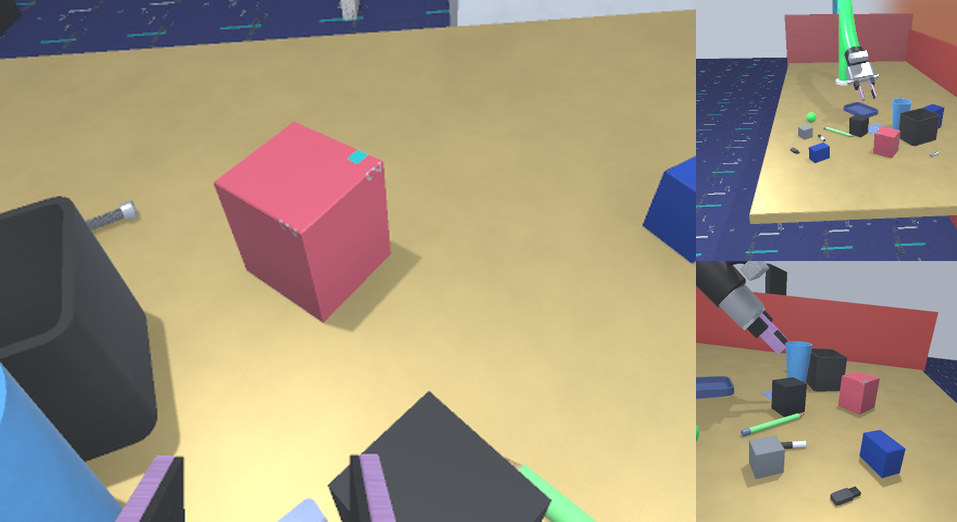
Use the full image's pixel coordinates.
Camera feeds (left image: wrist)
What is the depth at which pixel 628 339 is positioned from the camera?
10.87 inches

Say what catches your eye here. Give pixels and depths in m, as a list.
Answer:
- block [451,505]: 0.178 m
- bolt [114,216]: 0.361 m
- box [309,216]: 0.251 m

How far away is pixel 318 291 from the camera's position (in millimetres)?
280

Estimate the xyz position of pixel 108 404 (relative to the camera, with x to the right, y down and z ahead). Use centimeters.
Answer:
(-10.4, 6.1, 23.8)

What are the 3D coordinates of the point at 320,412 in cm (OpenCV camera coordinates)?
(-1.4, 7.1, 26.8)

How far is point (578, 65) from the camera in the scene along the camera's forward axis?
0.426 m

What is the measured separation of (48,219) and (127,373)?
0.268ft

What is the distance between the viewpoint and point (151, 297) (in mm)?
324

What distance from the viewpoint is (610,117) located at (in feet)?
1.256

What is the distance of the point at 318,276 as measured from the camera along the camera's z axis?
273 mm

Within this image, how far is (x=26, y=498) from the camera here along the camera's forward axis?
16.7cm

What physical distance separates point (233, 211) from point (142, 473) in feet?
0.429

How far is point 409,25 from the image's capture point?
1.697 meters
